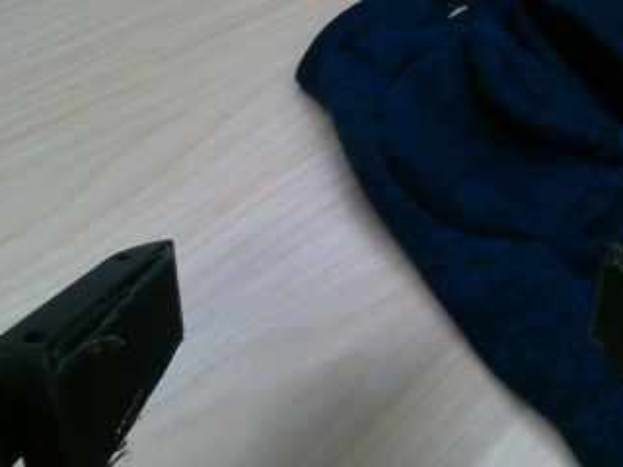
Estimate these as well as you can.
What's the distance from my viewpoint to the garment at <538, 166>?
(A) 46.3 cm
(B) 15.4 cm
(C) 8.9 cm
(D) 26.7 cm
(B) 15.4 cm
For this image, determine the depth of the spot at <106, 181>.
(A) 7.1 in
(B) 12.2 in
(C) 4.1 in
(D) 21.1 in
(A) 7.1 in
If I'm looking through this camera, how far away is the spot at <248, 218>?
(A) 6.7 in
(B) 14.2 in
(A) 6.7 in
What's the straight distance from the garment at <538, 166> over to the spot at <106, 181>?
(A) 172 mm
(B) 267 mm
(A) 172 mm
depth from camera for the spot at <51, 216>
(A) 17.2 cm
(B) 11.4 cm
(A) 17.2 cm
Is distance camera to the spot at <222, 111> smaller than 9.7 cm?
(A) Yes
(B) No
(B) No
